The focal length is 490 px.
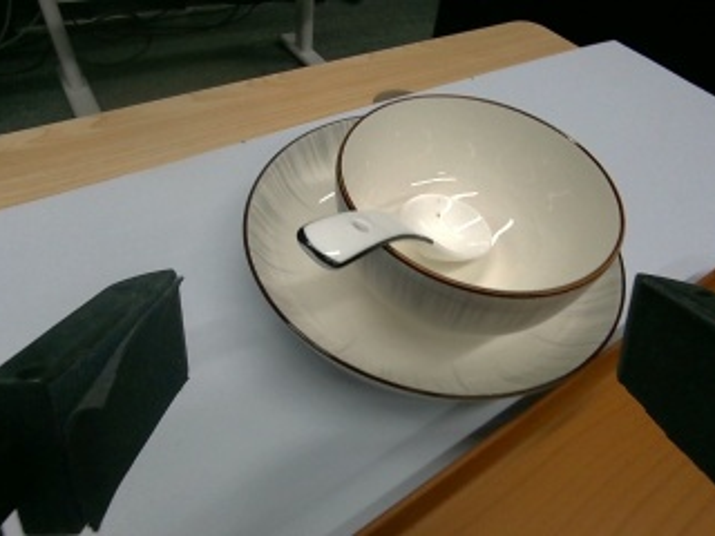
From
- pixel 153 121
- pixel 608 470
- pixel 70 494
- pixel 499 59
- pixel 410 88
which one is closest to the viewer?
pixel 70 494

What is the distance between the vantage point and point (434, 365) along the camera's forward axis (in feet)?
0.683

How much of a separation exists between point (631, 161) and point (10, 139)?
42.6 cm

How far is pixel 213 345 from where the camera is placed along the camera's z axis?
0.215 metres

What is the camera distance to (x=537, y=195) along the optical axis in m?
0.225

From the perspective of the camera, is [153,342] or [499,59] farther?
[499,59]

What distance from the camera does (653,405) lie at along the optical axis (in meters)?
0.088

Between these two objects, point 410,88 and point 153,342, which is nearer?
point 153,342

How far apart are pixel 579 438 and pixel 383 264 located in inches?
4.56

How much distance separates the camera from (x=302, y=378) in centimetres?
21.0

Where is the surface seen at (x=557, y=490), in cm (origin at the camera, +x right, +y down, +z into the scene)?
(7.8, 8.6, 18.7)

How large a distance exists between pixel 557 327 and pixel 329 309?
103 mm

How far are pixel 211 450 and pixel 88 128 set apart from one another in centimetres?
26.0

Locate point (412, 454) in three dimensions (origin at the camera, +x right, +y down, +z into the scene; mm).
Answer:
(22, 75, 194)

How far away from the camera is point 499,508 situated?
0.181 m

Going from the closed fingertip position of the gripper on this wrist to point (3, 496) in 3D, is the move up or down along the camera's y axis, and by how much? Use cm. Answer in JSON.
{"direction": "down", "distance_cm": 1.9}

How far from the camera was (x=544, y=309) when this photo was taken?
17.0cm

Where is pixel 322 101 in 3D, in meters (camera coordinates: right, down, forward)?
(-0.028, -0.134, 0.390)

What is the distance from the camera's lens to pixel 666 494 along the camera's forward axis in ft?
0.625

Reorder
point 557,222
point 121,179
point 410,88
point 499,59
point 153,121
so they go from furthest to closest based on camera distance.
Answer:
point 499,59 > point 410,88 > point 153,121 > point 121,179 > point 557,222

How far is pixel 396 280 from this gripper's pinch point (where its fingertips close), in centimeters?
5.7

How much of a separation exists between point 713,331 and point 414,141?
0.569 ft

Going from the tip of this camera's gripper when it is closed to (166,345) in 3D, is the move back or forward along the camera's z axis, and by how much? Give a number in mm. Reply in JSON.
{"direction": "back", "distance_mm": 30}

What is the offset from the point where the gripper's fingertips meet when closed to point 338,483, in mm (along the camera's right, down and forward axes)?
(-16, 74, 70)

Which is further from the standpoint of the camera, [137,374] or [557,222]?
[557,222]

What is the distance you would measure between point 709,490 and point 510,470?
82 mm

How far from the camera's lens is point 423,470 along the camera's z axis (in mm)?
191
